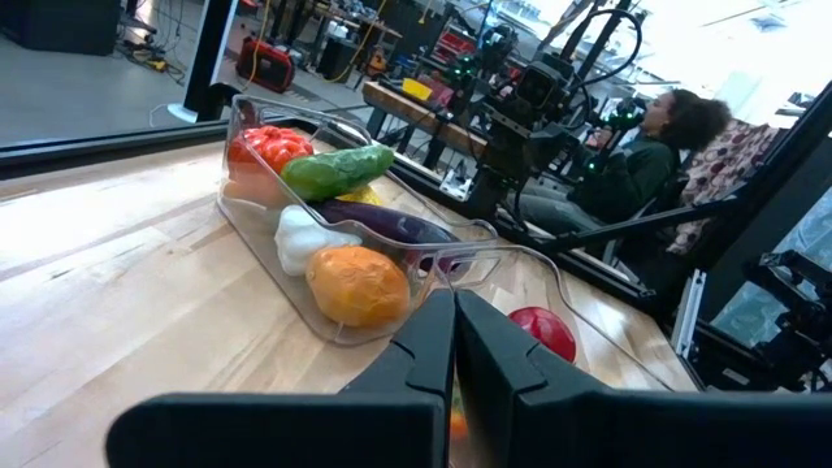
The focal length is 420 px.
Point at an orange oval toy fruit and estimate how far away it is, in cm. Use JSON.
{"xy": [356, 280], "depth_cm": 32.1}
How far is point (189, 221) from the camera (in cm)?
37.9
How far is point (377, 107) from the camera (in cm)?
176.1
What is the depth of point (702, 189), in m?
3.81
